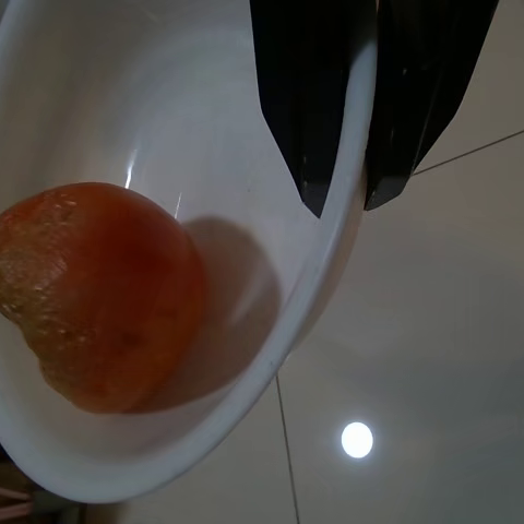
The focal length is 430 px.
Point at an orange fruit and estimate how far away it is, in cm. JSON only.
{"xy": [88, 296], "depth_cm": 10.9}
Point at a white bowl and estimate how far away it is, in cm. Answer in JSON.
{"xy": [88, 438], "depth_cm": 11.9}
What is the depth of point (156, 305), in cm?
11.9
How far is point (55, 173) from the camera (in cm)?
17.1
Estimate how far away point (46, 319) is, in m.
0.107
